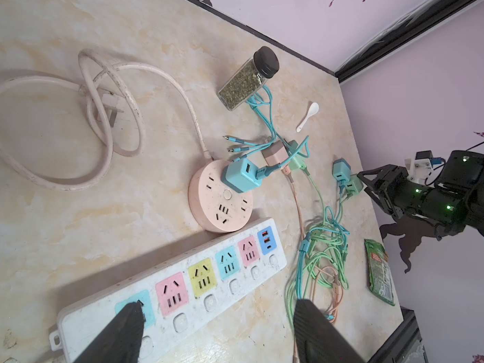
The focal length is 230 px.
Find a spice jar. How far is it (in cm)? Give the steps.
Pixel: (260, 68)
Endpoints: (239, 69), (258, 88)
Size in the image = sqrt((258 - 239)^2 + (88 - 69)^2) = 27 px
True size ≈ 4.2 cm
Depth = focal length * true size / size in the image = 230 * 4.2 / 27 = 35.8 cm
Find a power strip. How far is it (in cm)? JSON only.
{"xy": [191, 287], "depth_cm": 27.1}
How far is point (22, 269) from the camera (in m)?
0.21
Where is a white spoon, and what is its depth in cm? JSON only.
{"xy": [313, 110], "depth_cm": 59.5}
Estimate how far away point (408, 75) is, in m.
0.68
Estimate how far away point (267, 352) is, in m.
0.35
